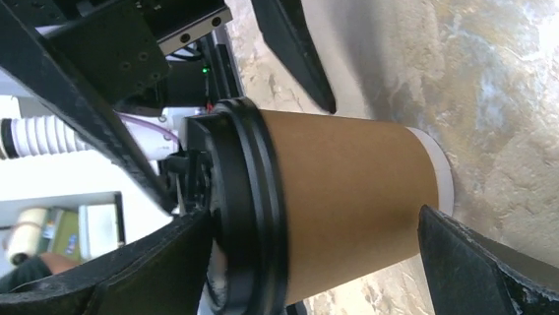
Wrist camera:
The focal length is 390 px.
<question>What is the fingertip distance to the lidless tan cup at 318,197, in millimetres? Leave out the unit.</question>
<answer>20</answer>
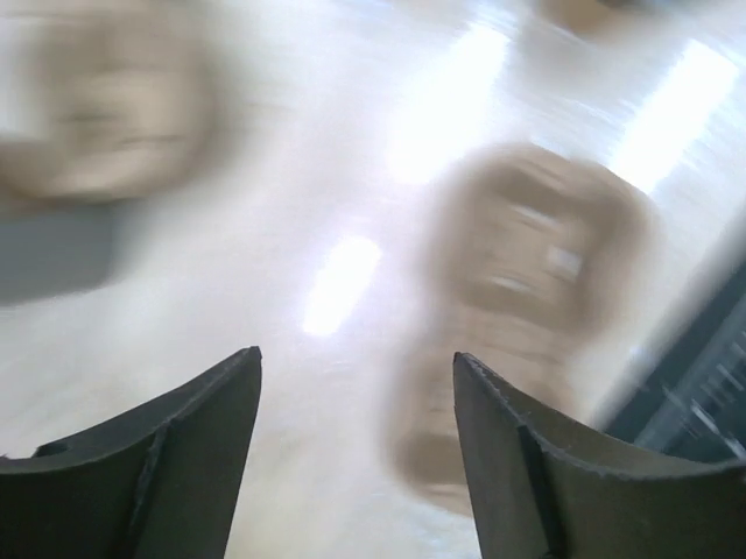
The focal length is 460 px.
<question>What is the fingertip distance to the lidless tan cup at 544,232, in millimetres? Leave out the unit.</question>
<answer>181</answer>
